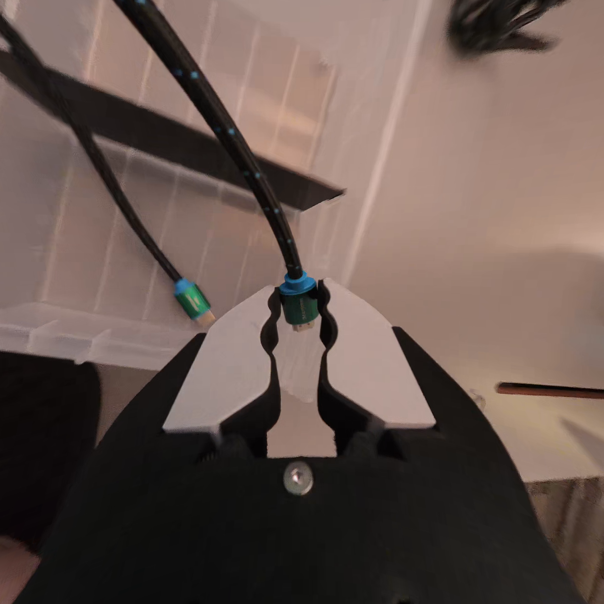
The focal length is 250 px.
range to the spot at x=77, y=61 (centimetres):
17.4
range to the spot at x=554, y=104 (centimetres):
32.3
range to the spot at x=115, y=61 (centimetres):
18.5
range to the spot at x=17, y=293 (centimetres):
18.8
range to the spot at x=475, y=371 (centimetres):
36.8
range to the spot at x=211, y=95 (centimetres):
7.3
